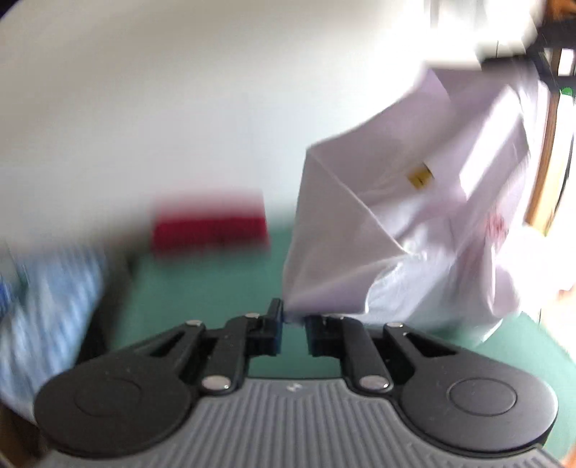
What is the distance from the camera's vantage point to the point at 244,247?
576 millimetres

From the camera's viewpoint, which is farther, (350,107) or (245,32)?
(350,107)

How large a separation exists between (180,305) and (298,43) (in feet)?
2.07

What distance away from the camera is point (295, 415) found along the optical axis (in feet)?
0.17

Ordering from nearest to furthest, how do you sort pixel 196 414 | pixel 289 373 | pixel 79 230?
pixel 196 414
pixel 289 373
pixel 79 230

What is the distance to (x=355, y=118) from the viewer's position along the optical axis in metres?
0.65

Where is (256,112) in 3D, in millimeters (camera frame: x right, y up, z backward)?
(-92, 313, -587)

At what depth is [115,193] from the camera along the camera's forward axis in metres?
0.58

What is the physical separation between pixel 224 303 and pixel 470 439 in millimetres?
450

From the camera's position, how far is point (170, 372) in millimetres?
61

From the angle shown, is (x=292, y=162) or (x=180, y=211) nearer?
(x=180, y=211)

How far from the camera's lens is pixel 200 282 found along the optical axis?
0.49m

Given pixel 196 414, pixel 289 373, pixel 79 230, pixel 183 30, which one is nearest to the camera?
pixel 196 414

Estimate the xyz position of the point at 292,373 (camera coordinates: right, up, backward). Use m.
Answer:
(-0.003, -0.180, -0.334)

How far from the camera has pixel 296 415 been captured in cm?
5.1

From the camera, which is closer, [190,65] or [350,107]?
[190,65]

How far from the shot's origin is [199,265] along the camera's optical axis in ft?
1.78

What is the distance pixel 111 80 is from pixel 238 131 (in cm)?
35.7

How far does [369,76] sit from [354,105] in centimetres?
9.5

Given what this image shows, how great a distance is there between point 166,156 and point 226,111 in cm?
18.4

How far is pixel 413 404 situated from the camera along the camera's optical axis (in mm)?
50

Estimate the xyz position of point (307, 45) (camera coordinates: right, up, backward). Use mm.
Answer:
(31, 477, -517)

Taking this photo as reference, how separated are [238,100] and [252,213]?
0.905ft
